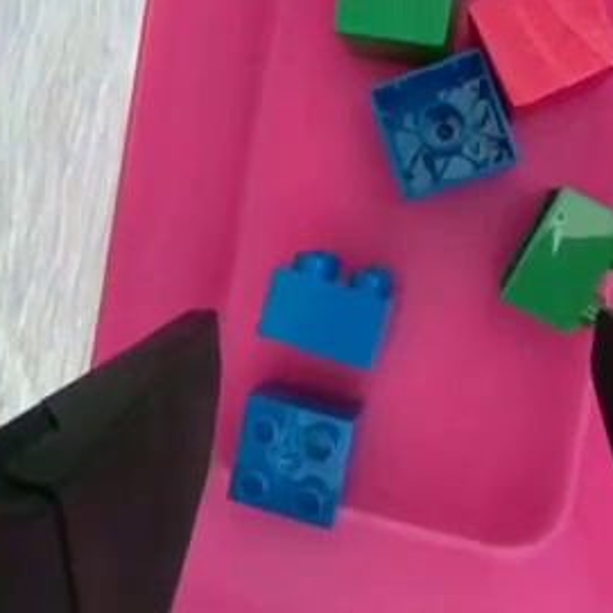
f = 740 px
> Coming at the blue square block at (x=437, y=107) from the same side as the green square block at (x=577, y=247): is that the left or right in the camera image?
right
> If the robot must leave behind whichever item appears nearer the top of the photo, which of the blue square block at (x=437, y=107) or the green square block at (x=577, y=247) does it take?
the green square block
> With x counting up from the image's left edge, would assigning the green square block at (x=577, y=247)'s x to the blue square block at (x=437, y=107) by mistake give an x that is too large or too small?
too large
